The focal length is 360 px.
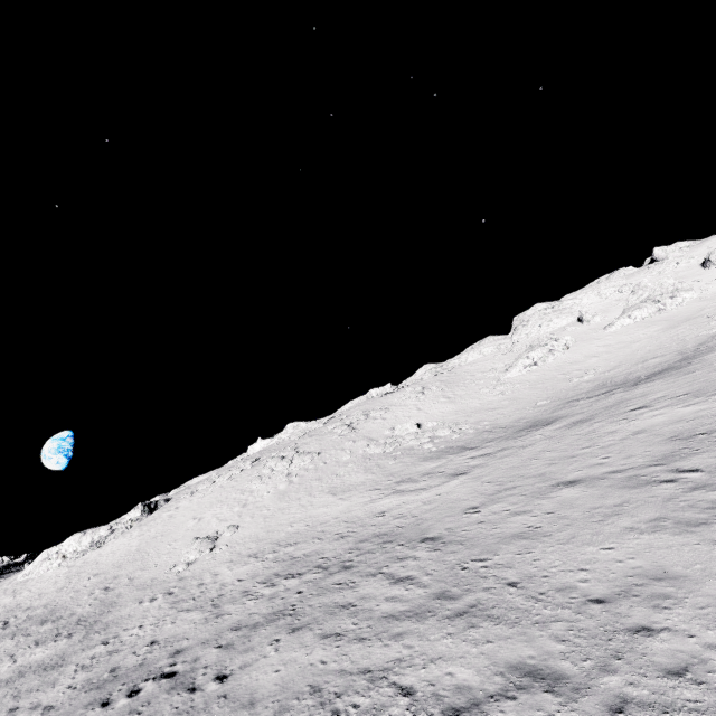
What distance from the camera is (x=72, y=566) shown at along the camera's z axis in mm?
36250

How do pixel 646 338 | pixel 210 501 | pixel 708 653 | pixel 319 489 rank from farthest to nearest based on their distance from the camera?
pixel 646 338
pixel 210 501
pixel 319 489
pixel 708 653

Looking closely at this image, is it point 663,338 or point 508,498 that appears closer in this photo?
point 508,498

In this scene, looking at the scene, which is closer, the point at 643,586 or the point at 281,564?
the point at 643,586

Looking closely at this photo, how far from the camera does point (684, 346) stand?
35.1 metres

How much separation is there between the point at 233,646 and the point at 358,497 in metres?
14.7

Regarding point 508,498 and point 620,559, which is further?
point 508,498

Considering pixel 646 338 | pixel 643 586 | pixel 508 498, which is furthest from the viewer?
pixel 646 338

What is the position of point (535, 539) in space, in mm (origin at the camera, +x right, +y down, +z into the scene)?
(6091, 6245, 12297)

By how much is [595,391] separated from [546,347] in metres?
17.8

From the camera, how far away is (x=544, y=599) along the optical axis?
9.43 metres

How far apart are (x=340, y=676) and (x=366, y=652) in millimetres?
886

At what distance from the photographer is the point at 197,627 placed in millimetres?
16062

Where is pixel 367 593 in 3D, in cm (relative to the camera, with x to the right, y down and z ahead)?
(34, 851, 1294)

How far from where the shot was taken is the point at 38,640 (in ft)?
71.9

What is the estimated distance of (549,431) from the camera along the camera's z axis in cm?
2503

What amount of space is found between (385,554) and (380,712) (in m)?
7.85

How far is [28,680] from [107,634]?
3.21 meters

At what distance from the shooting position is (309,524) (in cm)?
2527

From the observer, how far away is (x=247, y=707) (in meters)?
9.35

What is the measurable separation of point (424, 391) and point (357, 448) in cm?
1749

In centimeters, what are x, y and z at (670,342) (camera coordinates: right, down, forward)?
(3305, -160, 3784)

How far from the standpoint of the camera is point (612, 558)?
1005 cm
